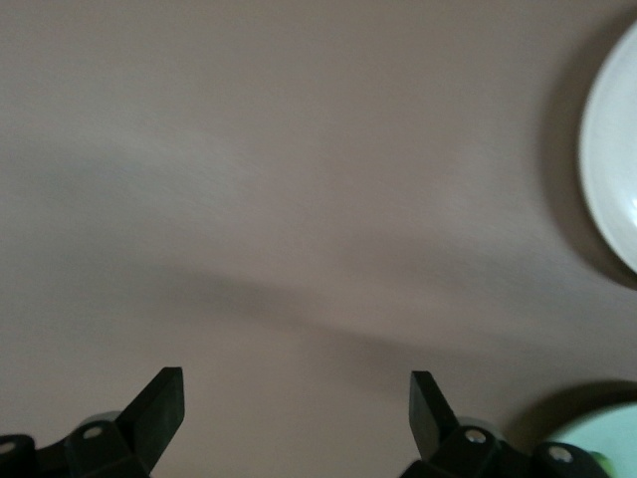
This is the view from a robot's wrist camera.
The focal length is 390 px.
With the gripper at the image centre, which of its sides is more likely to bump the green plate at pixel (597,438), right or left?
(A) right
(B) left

A

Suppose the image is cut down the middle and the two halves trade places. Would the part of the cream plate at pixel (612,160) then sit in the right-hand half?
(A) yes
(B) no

B

